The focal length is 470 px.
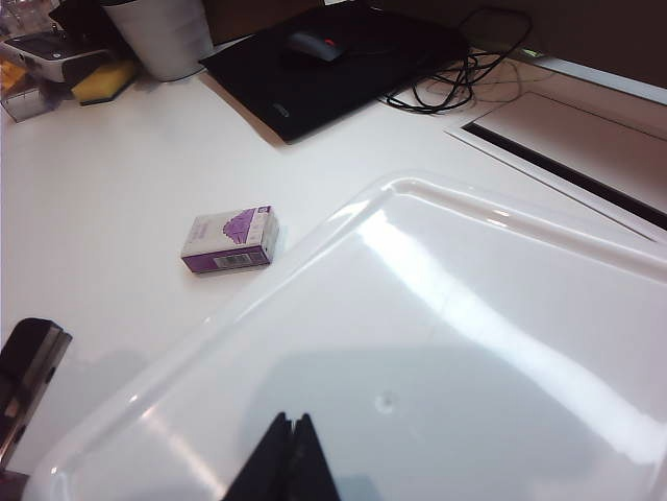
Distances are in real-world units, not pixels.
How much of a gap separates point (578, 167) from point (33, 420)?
0.481 m

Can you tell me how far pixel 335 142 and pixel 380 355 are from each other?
295mm

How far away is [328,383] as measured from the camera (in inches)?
12.29

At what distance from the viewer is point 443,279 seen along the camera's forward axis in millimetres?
359

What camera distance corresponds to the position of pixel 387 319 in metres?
0.342

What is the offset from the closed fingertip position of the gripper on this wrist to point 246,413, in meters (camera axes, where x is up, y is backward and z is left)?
(-0.070, -0.214, 0.052)

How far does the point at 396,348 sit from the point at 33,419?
0.273m

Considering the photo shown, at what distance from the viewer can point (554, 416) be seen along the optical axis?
10.37 inches

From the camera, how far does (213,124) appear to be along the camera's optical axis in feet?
2.121

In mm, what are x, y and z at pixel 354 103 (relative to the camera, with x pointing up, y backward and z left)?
(175, -572, -19)

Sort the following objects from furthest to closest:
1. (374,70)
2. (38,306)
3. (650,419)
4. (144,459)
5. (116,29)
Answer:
1. (116,29)
2. (374,70)
3. (38,306)
4. (144,459)
5. (650,419)

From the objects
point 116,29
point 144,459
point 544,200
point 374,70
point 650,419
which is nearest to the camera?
point 650,419

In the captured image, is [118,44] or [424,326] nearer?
[424,326]

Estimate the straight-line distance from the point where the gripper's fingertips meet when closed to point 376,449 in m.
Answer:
0.196

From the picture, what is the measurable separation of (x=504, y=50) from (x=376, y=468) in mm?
497

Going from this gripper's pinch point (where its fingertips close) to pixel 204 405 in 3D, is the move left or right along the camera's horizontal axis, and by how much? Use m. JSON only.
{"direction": "left", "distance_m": 0.082}

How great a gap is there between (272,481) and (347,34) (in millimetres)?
709

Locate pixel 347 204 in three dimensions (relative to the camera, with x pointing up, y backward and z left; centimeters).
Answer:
(4.3, -45.0, -0.8)

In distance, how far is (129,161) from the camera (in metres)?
0.624

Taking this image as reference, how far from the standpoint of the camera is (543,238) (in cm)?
36.4

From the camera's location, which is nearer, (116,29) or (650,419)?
(650,419)

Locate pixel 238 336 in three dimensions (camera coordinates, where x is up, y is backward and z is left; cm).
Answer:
(-6.6, -35.9, 7.7)

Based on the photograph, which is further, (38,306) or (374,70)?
(374,70)

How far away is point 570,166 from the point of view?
417 millimetres

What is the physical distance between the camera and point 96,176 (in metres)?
0.614

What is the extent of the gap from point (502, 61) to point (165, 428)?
54.2 centimetres

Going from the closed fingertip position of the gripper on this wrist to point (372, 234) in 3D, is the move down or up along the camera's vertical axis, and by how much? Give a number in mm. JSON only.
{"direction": "up", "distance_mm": 50}
